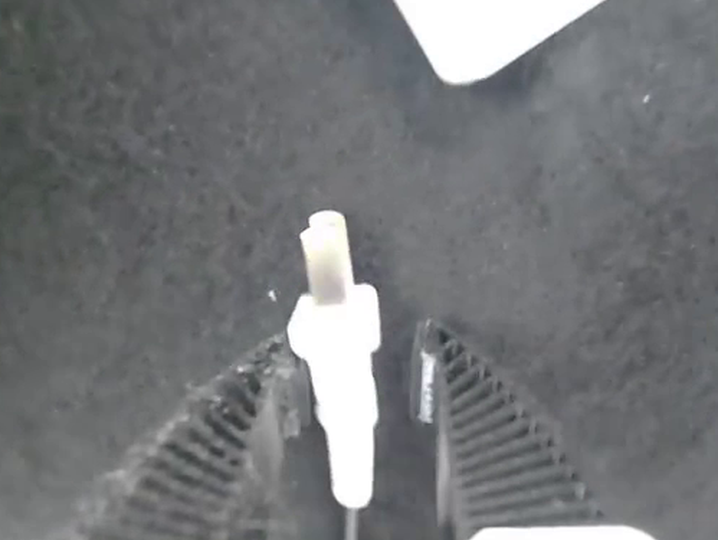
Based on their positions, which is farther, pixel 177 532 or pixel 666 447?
pixel 666 447

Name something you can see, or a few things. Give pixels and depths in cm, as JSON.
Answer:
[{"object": "white two-prong plug", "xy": [337, 346], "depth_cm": 11.1}]

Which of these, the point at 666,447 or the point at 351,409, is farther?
the point at 666,447

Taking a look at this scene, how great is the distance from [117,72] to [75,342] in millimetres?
49

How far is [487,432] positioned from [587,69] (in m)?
0.069

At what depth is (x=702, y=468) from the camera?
5.73 inches

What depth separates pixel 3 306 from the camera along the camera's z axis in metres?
0.119

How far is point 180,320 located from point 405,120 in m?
0.056

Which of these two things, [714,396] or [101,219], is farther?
[714,396]

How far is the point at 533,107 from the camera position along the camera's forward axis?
12.0 centimetres

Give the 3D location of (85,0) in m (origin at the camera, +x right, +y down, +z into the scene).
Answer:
(-0.045, -0.044, 0.107)

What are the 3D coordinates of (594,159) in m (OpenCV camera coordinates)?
(0.045, -0.021, 0.124)

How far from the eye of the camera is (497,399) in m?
0.104

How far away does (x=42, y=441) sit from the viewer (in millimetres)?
126

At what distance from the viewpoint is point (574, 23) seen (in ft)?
0.385

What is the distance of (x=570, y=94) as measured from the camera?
4.74 inches

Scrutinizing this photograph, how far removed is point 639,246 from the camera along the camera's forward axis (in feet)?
0.427

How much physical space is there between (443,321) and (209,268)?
0.047 meters
